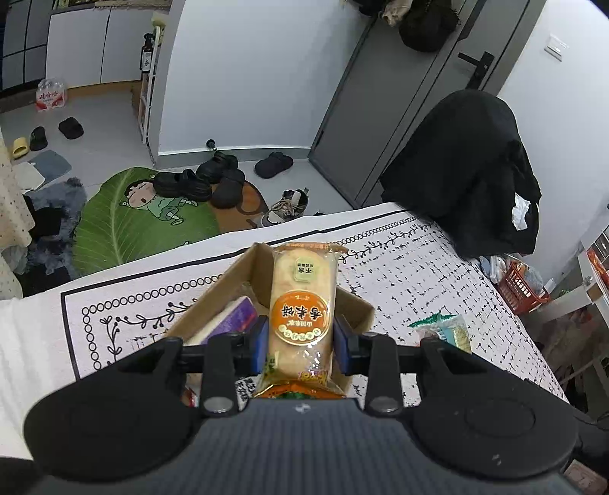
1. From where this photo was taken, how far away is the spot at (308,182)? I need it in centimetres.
151.3 cm
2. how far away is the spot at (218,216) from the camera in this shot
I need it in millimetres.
1082 mm
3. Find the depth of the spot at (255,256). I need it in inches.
12.8 in
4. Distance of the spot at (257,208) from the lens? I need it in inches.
47.4 in
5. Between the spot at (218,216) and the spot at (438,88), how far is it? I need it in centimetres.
108.4 cm
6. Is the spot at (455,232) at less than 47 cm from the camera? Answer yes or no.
no
